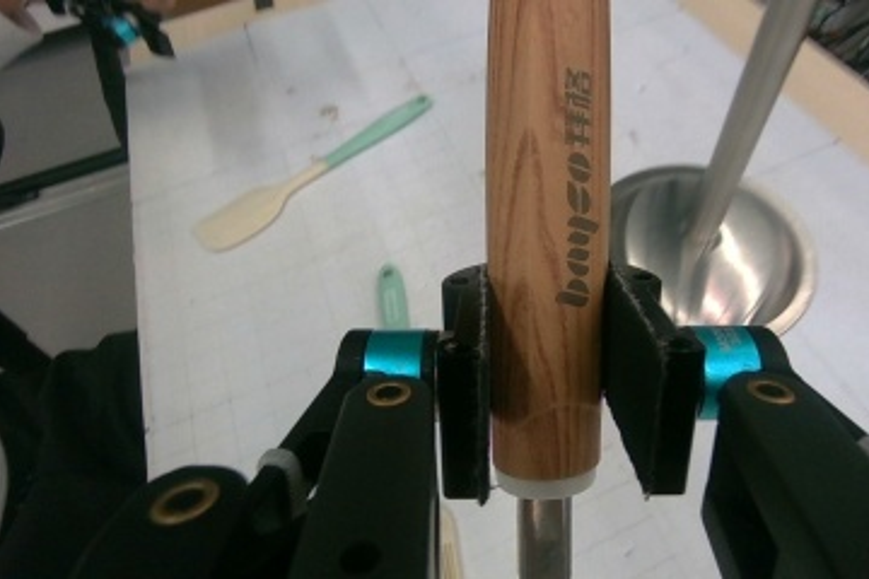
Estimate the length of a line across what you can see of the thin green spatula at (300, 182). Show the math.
Physical size ≈ 20.8 cm
Edges: (203, 243), (430, 101)
Size in the image = √((430 - 203)² + (243 - 101)²) = 268 px
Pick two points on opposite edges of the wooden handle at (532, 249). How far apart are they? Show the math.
Physical size ≈ 2.2 cm
Edges: (488, 249), (607, 249)
Size in the image = 607 - 488 = 119 px
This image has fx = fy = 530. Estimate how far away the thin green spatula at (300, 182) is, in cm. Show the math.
Distance = focal length × physical size / size in the image = 530 × 20.8 / 268 = 41.1 cm
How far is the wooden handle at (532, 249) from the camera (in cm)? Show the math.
Distance = focal length × physical size / size in the image = 530 × 2.2 / 119 = 9.8 cm
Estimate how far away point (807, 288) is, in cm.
31.6
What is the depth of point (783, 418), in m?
0.064
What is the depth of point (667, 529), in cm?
25.6
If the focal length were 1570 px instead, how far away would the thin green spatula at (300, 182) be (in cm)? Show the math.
Distance = focal length × physical size / size in the image = 1570 × 20.8 / 268 = 121.9 cm
